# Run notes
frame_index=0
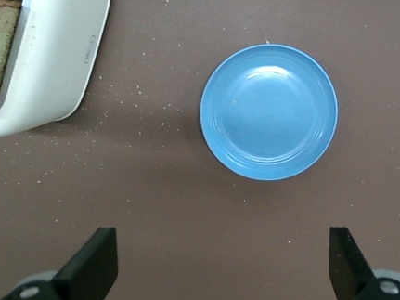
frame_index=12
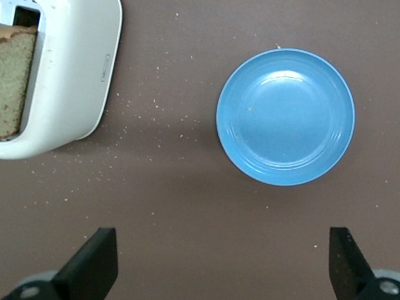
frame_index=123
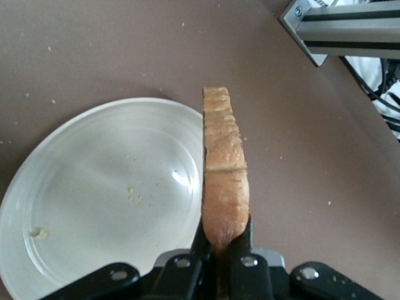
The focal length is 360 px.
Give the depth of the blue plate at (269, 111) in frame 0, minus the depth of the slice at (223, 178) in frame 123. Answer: 39.8 centimeters
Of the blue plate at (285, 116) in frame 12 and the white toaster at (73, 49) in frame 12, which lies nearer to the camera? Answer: The white toaster
